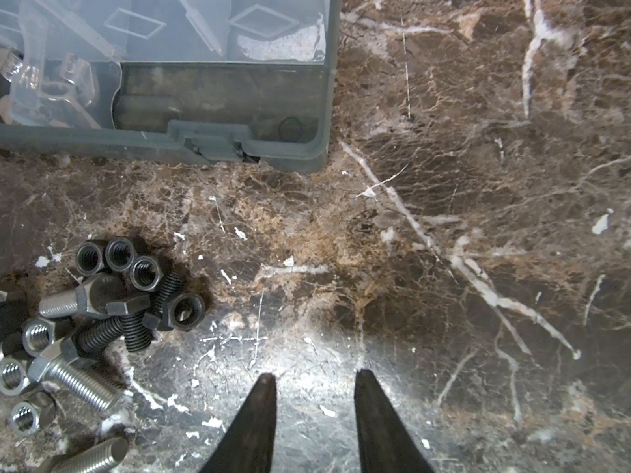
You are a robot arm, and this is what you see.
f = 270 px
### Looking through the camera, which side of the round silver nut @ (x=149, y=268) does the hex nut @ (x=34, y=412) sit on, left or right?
left

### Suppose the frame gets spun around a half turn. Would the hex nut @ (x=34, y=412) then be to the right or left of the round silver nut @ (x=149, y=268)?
right

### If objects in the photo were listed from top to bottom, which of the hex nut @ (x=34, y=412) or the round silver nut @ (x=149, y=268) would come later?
the hex nut

